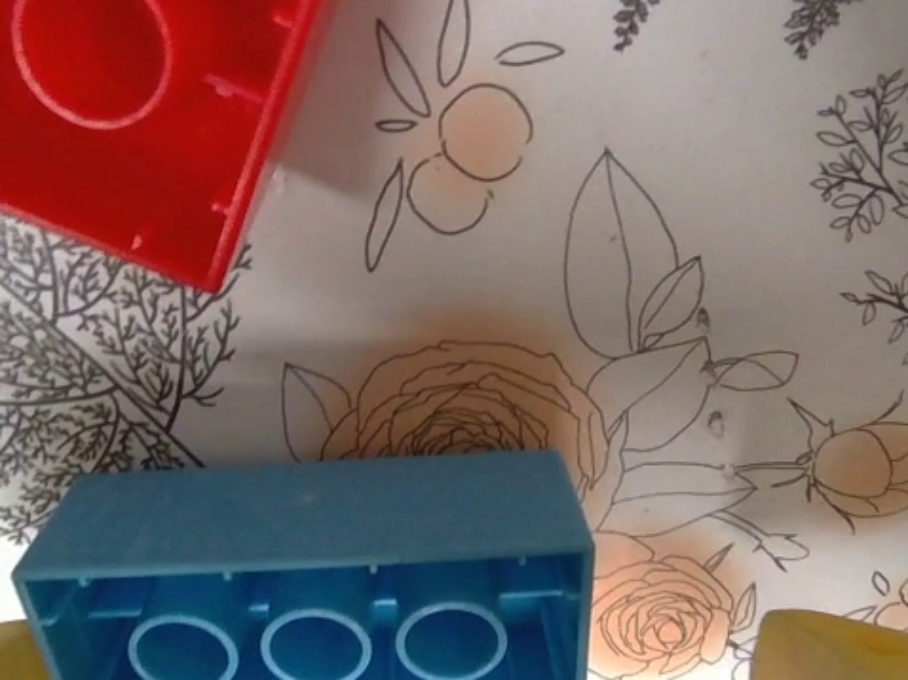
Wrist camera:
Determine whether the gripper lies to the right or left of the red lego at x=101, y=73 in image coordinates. right
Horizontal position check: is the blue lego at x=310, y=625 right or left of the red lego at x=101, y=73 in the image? right
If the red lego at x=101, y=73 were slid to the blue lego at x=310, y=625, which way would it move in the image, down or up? down
